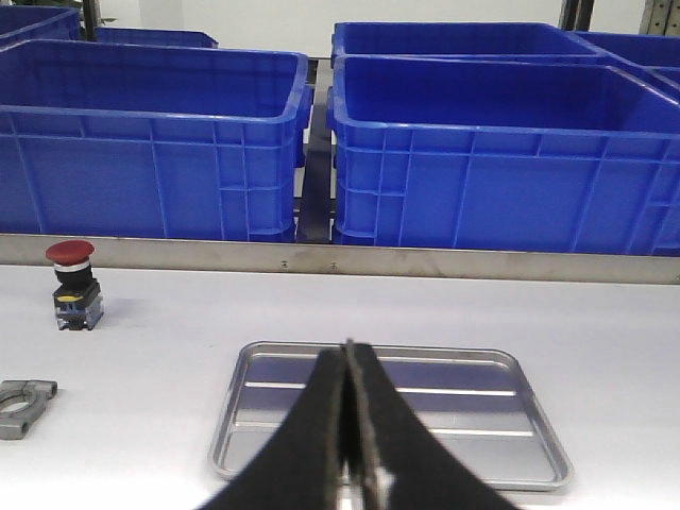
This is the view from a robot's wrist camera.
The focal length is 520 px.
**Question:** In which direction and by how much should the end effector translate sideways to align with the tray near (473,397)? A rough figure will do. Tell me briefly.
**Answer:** Maybe 103 mm to the right.

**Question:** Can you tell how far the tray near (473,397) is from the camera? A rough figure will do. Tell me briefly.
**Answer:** Close to 417 mm.

